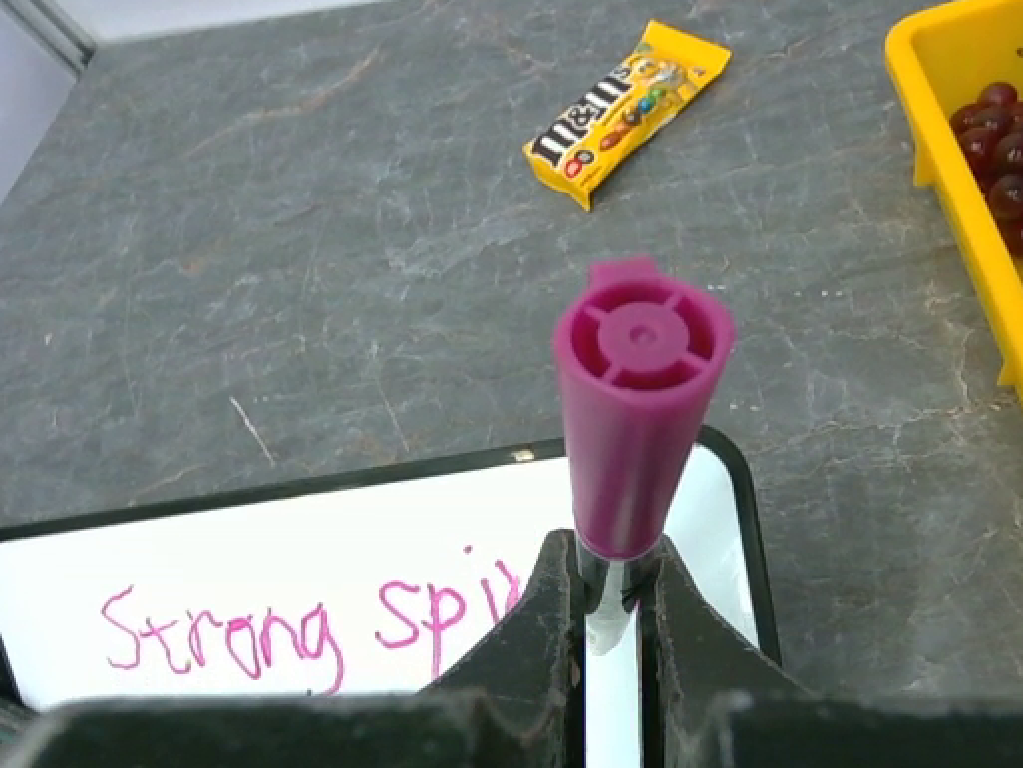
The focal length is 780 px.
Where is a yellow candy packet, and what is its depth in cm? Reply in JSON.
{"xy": [627, 102], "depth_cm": 47.3}
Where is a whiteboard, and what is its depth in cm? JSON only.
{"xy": [232, 547], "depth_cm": 26.8}
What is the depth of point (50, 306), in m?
0.59
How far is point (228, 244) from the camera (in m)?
0.56
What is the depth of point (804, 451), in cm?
36.8
